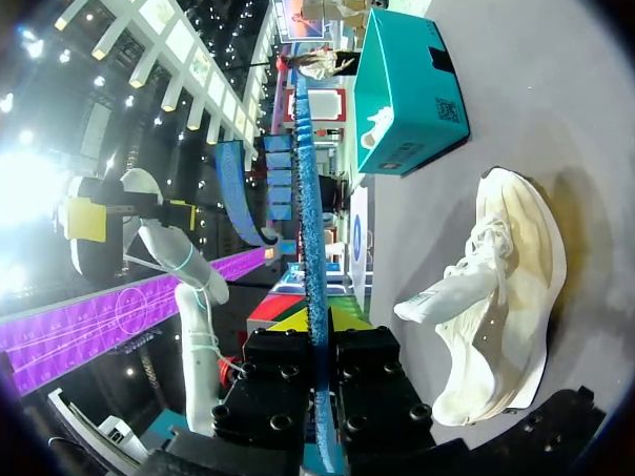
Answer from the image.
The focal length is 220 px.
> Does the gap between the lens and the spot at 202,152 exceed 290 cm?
yes
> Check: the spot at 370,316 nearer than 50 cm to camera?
no
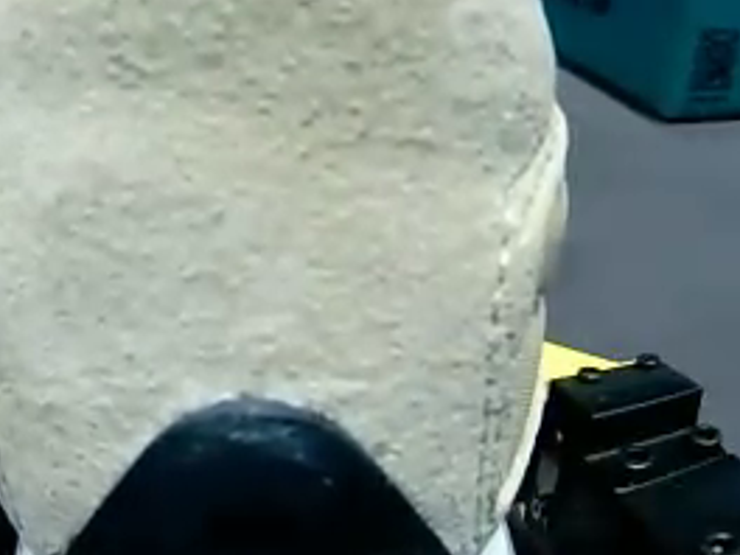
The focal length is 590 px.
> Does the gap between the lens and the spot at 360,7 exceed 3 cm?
yes
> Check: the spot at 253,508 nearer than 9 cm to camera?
yes
